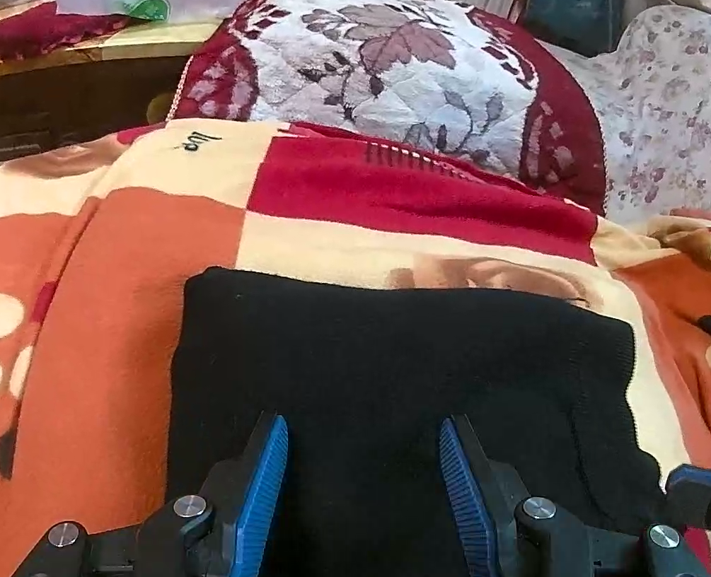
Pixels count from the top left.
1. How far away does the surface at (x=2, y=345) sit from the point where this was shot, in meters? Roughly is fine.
0.17 meters
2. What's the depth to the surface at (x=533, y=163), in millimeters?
455 millimeters
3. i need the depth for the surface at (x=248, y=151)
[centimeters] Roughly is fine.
31 centimeters
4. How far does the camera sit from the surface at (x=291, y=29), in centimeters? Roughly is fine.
42 centimeters
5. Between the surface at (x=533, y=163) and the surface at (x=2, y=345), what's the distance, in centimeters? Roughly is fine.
51 centimeters
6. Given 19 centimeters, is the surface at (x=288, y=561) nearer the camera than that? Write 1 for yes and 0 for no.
1
